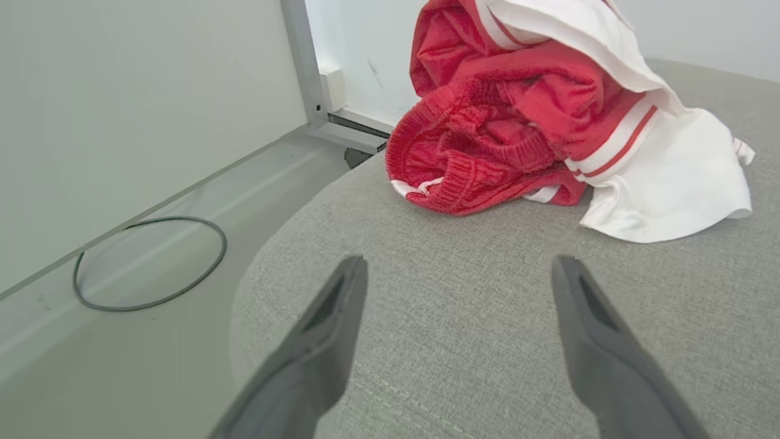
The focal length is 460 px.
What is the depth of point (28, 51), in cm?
55.0
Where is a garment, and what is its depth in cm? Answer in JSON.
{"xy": [548, 116], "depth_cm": 23.6}
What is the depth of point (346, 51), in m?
0.94
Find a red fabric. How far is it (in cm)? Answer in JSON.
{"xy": [480, 107], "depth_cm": 28.2}
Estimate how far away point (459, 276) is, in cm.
26.0
